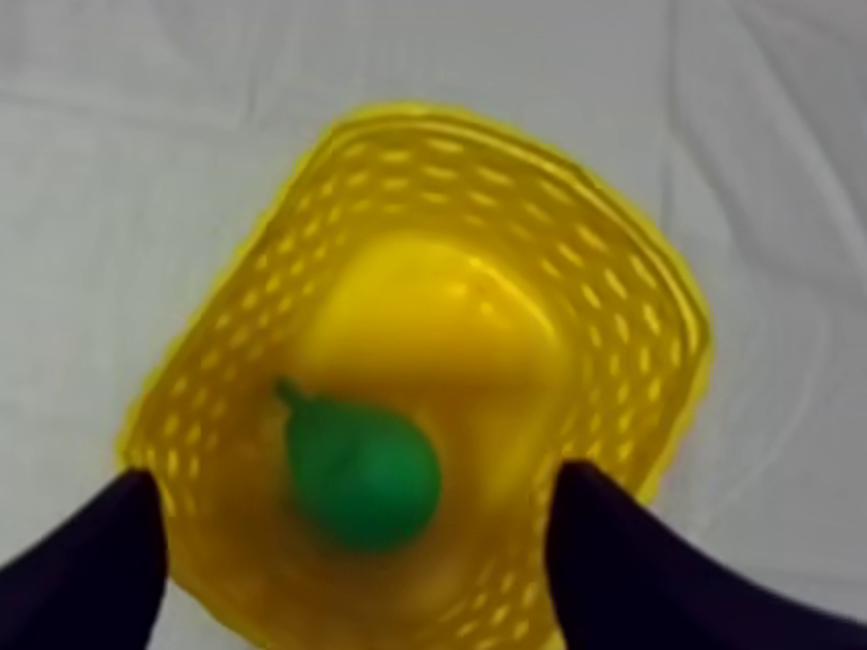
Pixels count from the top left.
**Range to the yellow basket?**
0.301 meters

**distance camera the pear**
0.330 meters

**width of the pear?**
0.069 meters

